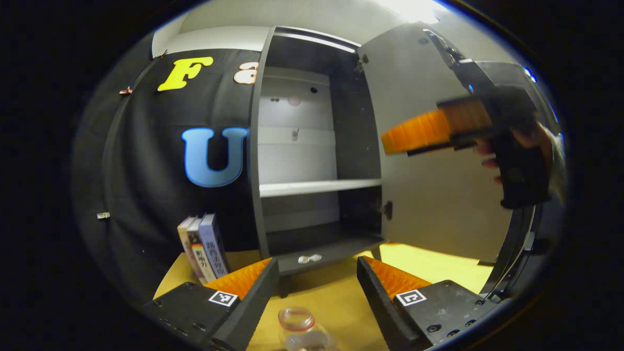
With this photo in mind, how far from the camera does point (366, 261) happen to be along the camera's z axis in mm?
126

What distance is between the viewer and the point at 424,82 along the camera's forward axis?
284mm

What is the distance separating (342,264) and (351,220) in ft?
0.661

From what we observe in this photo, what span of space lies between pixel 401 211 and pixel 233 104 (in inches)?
35.21

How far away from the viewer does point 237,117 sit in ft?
2.371

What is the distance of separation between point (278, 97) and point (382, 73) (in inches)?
17.22

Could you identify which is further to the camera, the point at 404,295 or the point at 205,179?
the point at 205,179

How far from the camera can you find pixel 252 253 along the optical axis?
0.644 m

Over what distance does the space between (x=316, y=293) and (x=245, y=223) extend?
1.594 feet

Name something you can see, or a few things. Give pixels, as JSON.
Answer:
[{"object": "bottle", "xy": [303, 337]}, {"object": "worktop", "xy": [453, 259]}]

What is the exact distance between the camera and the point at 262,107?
613mm

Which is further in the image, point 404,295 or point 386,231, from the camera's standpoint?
point 386,231

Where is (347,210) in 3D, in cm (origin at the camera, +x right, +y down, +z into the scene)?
(14.3, 16.1, 64.7)

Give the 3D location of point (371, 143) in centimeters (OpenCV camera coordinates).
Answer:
(19.7, -12.0, 51.7)

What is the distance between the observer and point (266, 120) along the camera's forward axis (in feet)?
2.034

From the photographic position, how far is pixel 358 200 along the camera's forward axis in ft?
1.895

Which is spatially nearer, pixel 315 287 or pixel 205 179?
pixel 315 287

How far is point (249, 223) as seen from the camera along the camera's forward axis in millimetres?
712
